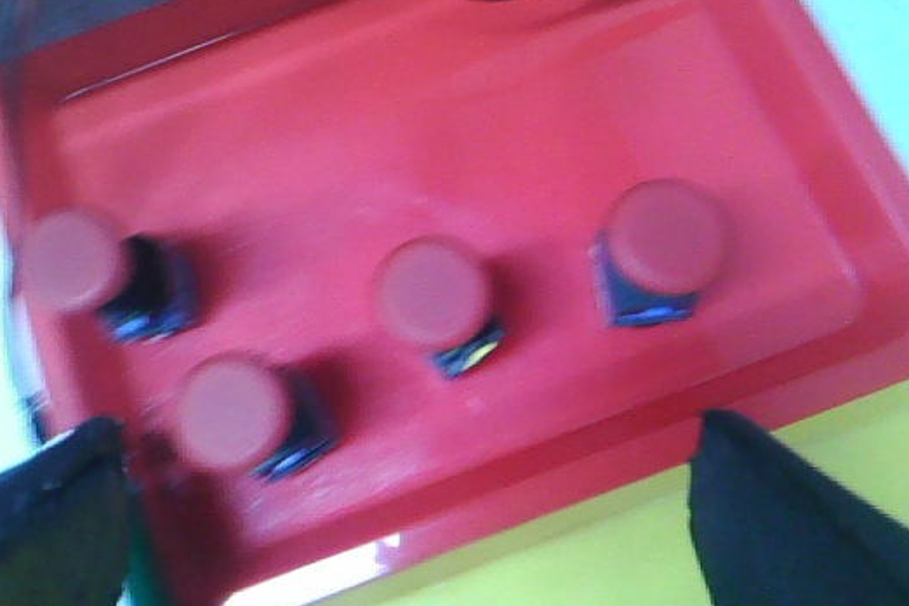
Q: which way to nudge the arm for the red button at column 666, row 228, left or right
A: Right.
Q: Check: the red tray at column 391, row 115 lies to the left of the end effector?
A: Yes.
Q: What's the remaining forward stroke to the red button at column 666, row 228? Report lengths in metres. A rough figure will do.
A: 0.16 metres.
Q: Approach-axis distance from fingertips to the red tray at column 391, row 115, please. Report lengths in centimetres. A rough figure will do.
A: 27 centimetres.
